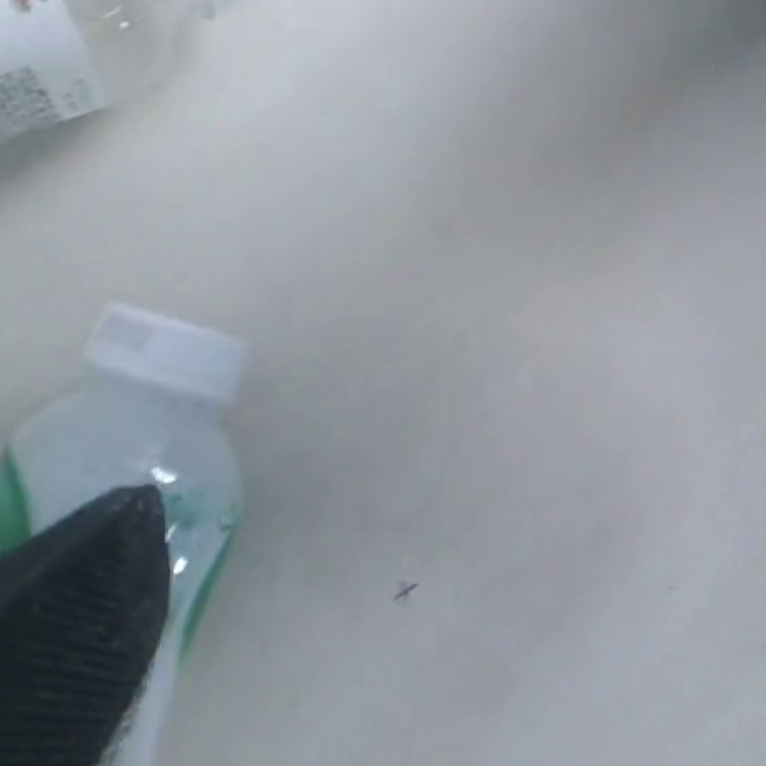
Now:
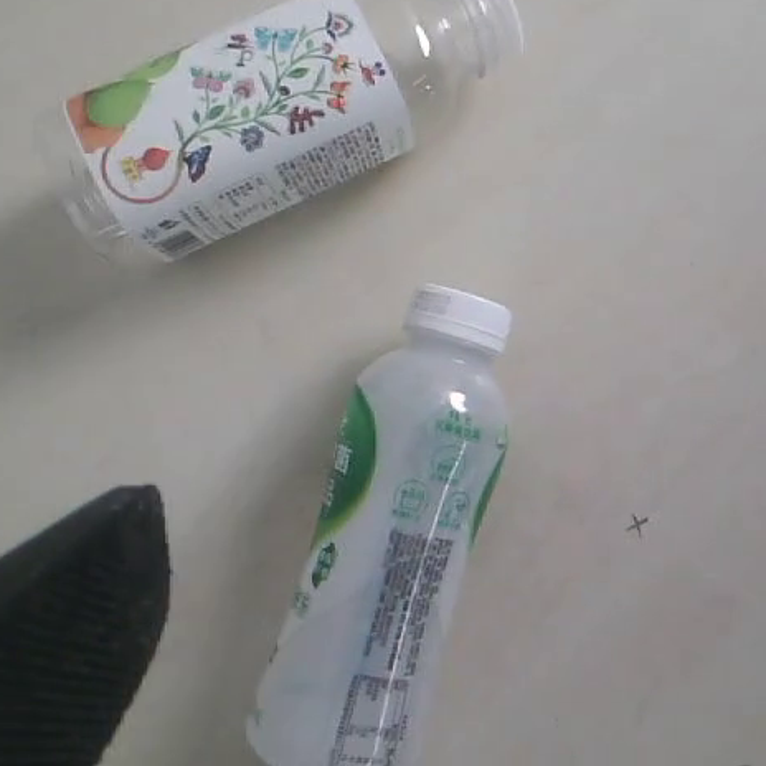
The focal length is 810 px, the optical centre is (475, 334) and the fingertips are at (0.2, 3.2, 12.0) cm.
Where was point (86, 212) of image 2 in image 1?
out of view
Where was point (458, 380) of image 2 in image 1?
[161, 444]
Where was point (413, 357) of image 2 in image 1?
[94, 410]
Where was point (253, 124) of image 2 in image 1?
out of view
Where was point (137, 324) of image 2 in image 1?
out of view
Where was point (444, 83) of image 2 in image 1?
[152, 21]
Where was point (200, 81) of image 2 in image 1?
out of view
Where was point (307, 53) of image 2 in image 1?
out of view
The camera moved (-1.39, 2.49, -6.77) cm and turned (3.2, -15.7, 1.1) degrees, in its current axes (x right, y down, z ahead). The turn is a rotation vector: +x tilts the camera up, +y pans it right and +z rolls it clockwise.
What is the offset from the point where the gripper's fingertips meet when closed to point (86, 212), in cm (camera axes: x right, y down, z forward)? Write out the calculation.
Same point in image 1: out of view, so can't triangulate
Depth ≈ 28.1 cm
Right of the camera ≈ -13.3 cm
Down from the camera ≈ -4.2 cm
Offset = (right, down, depth) − fingertips = (-13.3, -4.2, 28.1) − (0.2, 3.2, 12.0) = (-13.5, -7.4, 16.1) cm
Between the fingers? no
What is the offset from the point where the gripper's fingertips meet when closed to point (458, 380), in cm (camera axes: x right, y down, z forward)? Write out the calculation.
Same point in image 1: (161, 444)
Lens distortion: small
Corrected for the turn = (161, 444) rotated by (-3.2, 15.7, -1.1) degrees = (398, 486)
Shift in y = 486 − 380 = 106 px
Pixels from centre = 486 − 334 = 152 px
Depth = (focal length × move down − pixels from centre × move ahead) / shift = (810 × 2.49 − 152 × (-6.77)) / 106 = (2016.9 − (-1029.04)) / 106 = 3045.94 / 106 = 28.7 cm
Right of the camera = (x − centre x) × depth / focal length = (458 − 475) × 28.7 / 810 = -0.6 cm
Down from the camera = (y − centre y) × depth / focal length = (380 − 334) × 28.7 / 810 = 1.6 cm
Offset = (right, down, depth) − fingertips = (-0.6, 1.6, 28.7) − (0.2, 3.2, 12.0) = (-0.8, -1.6, 16.7) cm
Between the fingers? no
